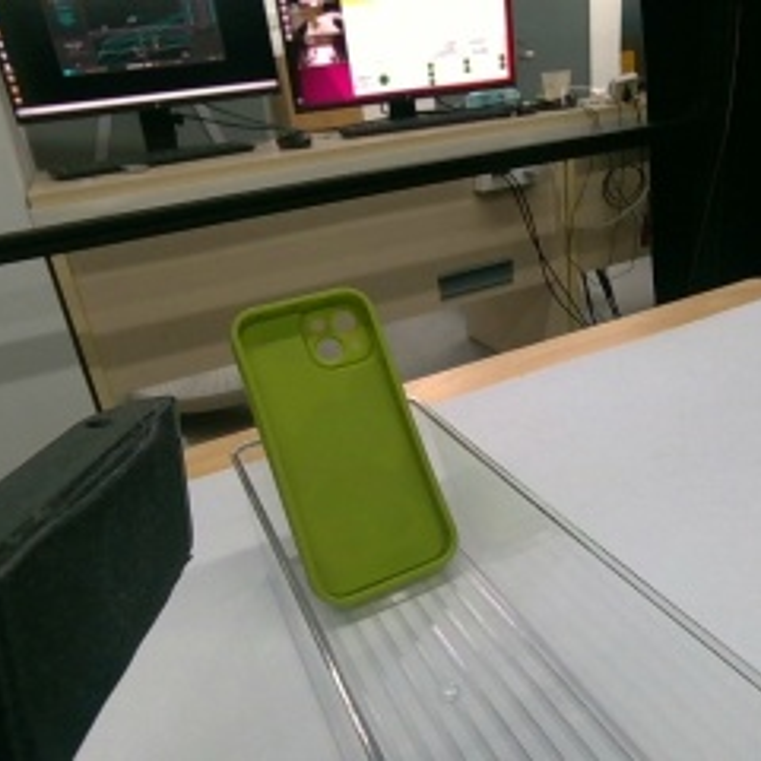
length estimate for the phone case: 15.4 cm
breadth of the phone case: 7.2 cm
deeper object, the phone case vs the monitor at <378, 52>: the monitor
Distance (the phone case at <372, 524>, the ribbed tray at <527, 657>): 9.7 cm
